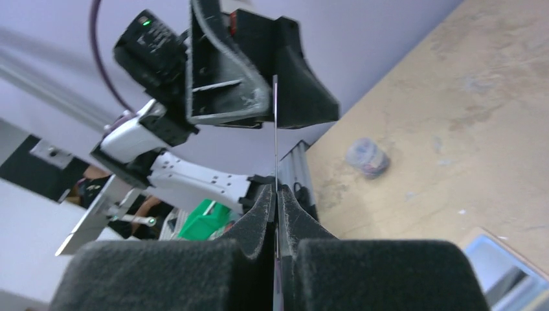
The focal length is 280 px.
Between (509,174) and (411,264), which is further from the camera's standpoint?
(509,174)

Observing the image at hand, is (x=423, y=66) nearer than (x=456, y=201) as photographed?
No

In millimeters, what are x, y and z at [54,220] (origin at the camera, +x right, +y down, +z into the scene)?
(-2011, 538, 2481)

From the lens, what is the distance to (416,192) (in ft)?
1.382

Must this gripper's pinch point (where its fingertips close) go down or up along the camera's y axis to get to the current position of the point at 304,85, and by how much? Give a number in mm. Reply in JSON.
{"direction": "up", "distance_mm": 72}

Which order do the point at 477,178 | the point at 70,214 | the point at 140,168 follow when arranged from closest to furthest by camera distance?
1. the point at 477,178
2. the point at 140,168
3. the point at 70,214

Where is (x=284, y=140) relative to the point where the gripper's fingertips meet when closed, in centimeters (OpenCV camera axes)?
(1.5, -7.3, 67.0)

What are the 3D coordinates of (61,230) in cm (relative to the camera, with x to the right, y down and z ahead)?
(-194.7, 62.5, 248.0)

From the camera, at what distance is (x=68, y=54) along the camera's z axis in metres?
0.656

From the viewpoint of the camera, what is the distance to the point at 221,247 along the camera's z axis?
0.034m

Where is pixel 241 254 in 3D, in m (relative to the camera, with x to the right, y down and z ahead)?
(-0.005, 0.013, 0.039)

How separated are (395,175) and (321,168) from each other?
0.719 feet

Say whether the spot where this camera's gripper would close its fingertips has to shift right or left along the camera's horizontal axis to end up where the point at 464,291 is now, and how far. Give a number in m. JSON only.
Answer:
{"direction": "right", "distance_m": 0.022}

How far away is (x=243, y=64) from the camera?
17.9 cm

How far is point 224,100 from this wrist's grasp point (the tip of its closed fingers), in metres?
0.085

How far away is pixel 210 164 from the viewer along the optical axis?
0.857 m

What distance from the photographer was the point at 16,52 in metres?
0.648

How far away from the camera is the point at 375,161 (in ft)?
1.597

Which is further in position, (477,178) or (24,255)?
(24,255)

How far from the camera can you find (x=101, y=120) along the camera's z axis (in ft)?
2.482

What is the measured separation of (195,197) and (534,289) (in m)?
0.961

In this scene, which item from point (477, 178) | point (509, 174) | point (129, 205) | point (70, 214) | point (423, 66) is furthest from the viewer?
point (70, 214)

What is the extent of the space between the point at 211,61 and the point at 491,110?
397 millimetres

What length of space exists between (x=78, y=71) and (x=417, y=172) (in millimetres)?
788

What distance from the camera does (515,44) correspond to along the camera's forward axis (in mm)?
423

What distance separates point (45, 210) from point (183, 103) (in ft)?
9.710

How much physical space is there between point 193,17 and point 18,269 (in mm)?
3051
